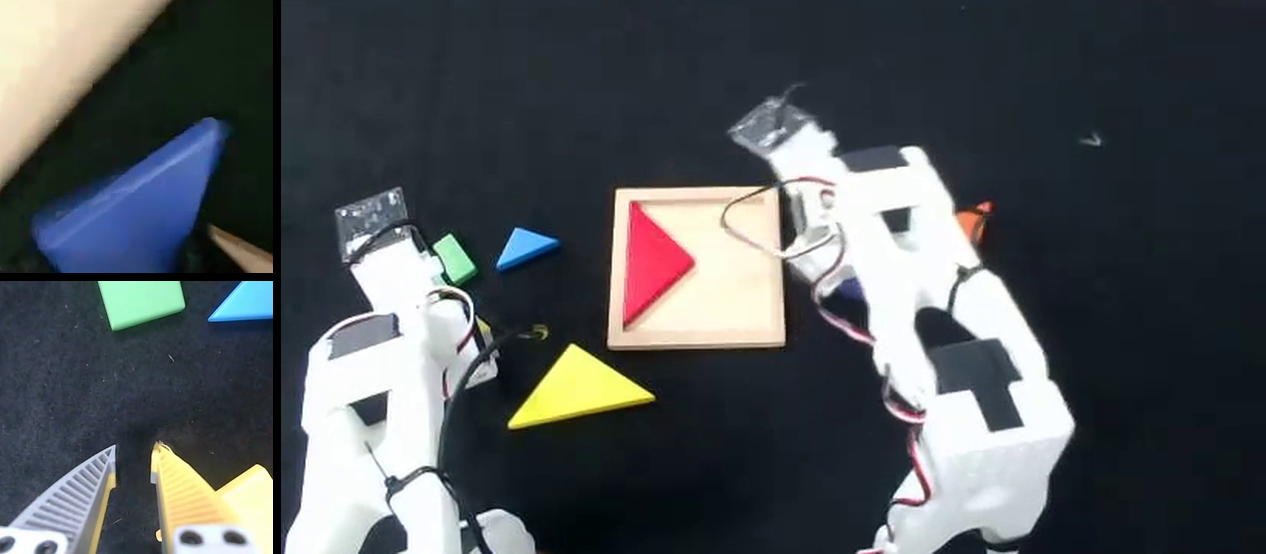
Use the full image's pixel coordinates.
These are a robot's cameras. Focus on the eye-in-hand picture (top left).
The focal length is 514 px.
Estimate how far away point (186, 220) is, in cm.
11.3
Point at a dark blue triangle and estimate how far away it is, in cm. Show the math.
Pixel: (129, 246)
Edge pixels: (52, 206), (181, 246)
Apparent size = sqrt((181 - 52)^2 + (246 - 206)^2) = 135 px
Real size: about 3.0 cm
Distance = focal length * real size / apparent size = 514 * 3.0 / 135 = 11.4 cm
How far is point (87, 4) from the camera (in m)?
0.10
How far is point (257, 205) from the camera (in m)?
0.12
